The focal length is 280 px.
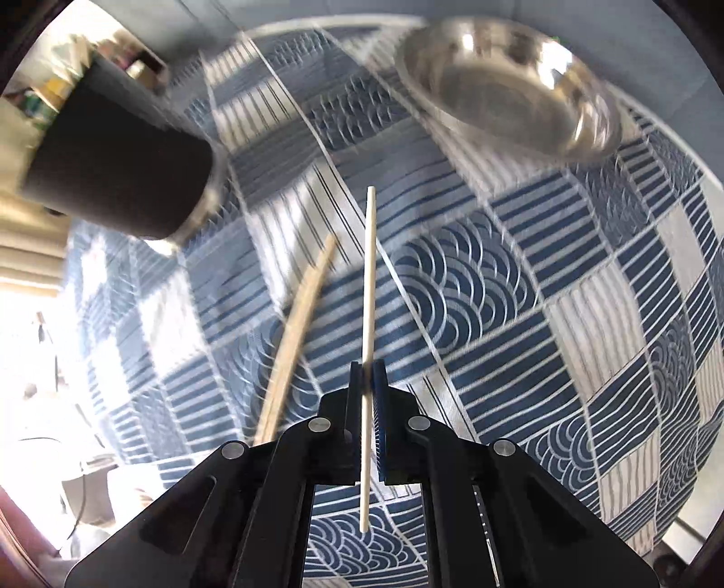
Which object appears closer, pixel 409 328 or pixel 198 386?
pixel 409 328

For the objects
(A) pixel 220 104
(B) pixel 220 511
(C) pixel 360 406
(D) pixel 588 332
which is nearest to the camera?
(B) pixel 220 511

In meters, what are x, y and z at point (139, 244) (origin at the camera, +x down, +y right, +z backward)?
(-0.059, -0.232, -0.218)

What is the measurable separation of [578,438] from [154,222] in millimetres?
336

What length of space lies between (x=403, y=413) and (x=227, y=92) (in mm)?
341

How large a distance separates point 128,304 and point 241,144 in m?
0.195

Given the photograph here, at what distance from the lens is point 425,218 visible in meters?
0.161

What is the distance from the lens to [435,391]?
14.9cm

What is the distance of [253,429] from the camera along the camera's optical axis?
16.9 cm

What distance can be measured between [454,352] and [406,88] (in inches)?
7.92

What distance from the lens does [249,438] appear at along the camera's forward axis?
0.170 m

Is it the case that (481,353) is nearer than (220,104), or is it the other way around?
(481,353)

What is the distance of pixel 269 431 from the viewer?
0.165m

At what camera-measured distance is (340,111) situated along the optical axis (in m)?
0.182

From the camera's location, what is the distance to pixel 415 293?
0.158 metres

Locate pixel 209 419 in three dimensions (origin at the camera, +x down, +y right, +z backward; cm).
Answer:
(9.2, -11.8, -17.9)

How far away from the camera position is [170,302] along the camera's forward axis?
198 mm

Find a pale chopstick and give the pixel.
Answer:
(369, 281)
